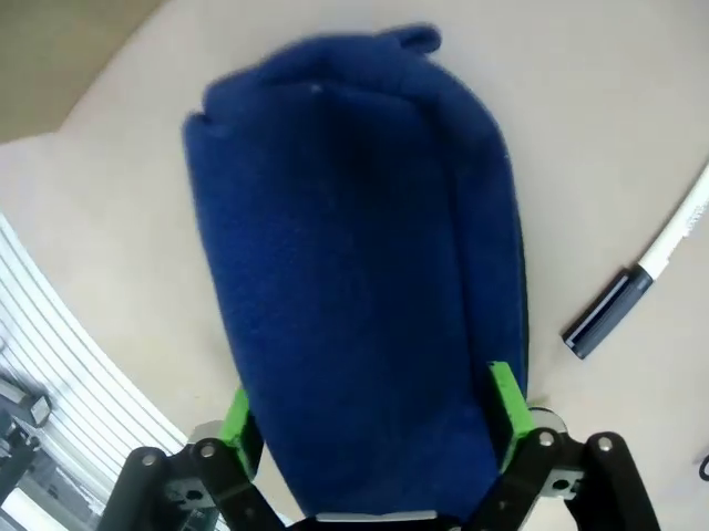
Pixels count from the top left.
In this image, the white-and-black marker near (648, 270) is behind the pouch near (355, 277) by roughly 0.042 meters.
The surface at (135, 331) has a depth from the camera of 0.179 meters.
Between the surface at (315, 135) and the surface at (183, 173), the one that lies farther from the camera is the surface at (183, 173).
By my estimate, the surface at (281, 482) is 0.205 meters from the camera.
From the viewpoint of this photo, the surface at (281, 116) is 0.094 meters away.
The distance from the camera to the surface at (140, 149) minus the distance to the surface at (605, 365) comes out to -0.025 meters.
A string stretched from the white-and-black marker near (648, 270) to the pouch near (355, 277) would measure 0.140 meters.
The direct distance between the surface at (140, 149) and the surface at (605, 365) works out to 0.237 meters.
